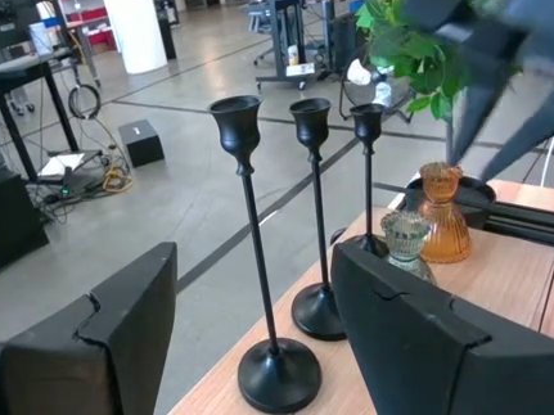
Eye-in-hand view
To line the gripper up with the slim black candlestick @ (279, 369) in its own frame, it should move 3.7cm to the right and 19.0cm down.
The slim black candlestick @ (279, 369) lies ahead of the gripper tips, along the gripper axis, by 16.2cm.
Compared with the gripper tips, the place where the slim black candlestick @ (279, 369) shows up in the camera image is lower.
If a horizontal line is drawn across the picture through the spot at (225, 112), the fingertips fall below it.
